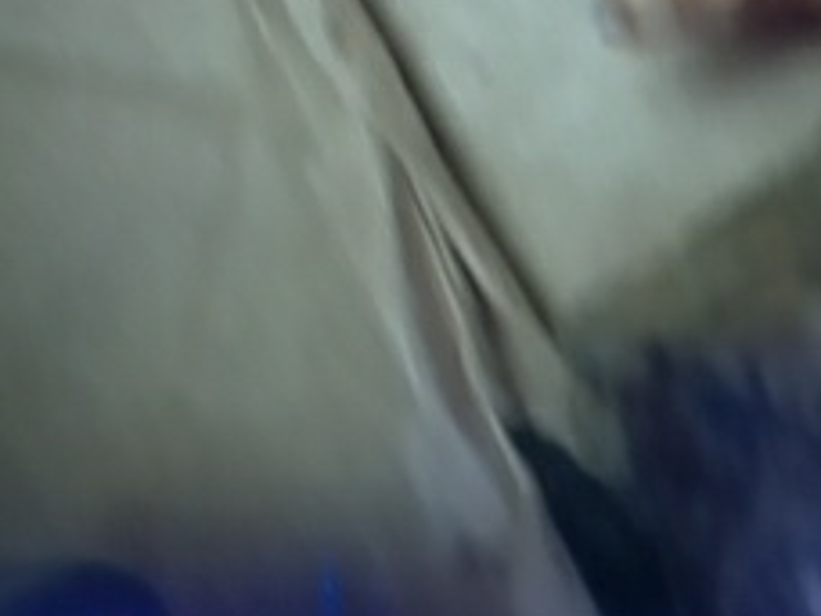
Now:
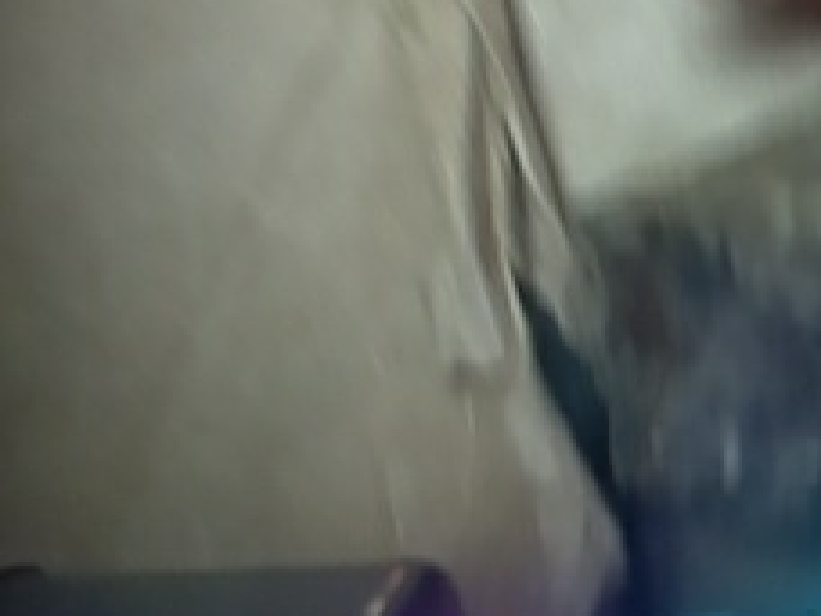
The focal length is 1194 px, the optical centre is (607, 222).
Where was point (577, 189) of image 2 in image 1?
[556, 285]
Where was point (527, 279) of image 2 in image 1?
[519, 414]
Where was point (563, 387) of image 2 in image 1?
[587, 535]
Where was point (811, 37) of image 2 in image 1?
[795, 50]
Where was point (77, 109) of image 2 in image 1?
out of view
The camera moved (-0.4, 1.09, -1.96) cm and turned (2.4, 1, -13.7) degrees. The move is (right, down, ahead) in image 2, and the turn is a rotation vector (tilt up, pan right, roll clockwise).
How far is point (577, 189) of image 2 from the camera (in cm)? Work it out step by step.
Match in image 1: (556, 285)
Lens distortion: small
Without the rotation = (556, 285) rotated by (-2.4, -1, 13.7) degrees = (516, 318)
Parallax in y = 318 - 189 = 129 px
Pixels from centre = 318 - 222 = 96 px
Depth = (focal length * move down - pixels from centre * move ahead) / parallax = (1194 * 1.09 - 96 * (-1.96)) / 129 = (1301.46 - (-188.16)) / 129 = 1489.62 / 129 = 11.5 cm
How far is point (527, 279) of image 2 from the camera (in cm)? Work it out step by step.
Match in image 1: (519, 414)
Lens distortion: small
Without the rotation = (519, 414) rotated by (-2.4, -1, 13.7) degrees = (448, 436)
Parallax in y = 436 - 279 = 157 px
Pixels from centre = 436 - 222 = 214 px
Depth = (focal length * move down - pixels from centre * move ahead) / parallax = (1194 * 1.09 - 214 * (-1.96)) / 157 = (1301.46 - (-419.44)) / 157 = 1720.9 / 157 = 11.0 cm
